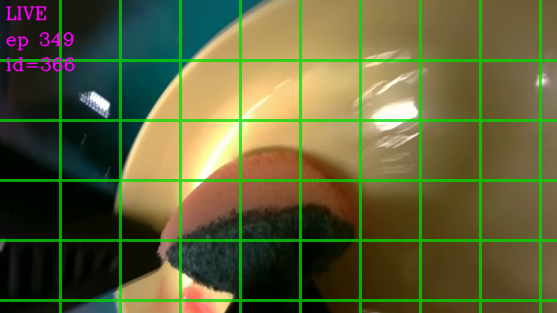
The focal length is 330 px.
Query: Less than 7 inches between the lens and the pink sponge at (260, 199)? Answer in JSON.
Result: {"estimate": true}
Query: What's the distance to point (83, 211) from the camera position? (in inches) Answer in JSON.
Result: {"estimate_in": 3.2}
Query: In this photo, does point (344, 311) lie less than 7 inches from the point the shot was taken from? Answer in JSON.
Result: {"estimate": true}
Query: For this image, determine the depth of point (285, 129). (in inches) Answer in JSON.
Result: {"estimate_in": 3.4}
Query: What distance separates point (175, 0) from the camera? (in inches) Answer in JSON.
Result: {"estimate_in": 4.0}
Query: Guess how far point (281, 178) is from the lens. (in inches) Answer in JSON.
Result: {"estimate_in": 3.2}
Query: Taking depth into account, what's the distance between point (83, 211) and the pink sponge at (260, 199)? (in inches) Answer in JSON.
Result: {"estimate_in": 1.8}
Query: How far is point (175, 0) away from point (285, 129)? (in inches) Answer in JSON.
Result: {"estimate_in": 2.2}
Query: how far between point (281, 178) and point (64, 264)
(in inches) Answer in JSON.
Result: {"estimate_in": 2.5}
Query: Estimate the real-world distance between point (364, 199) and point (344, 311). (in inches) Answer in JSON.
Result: {"estimate_in": 1.3}
